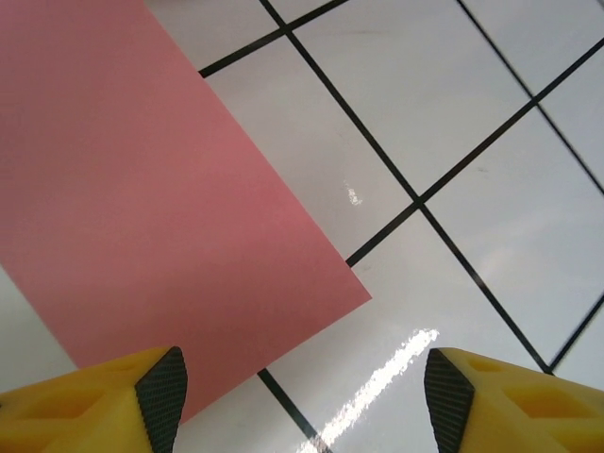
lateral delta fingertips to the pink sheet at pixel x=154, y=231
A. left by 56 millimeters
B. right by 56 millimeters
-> A
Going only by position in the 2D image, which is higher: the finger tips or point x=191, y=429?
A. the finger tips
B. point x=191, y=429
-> A
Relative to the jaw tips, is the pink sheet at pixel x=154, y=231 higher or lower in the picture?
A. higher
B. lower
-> A
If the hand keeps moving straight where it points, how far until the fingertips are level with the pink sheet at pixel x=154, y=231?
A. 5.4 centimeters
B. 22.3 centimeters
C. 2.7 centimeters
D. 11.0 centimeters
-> A
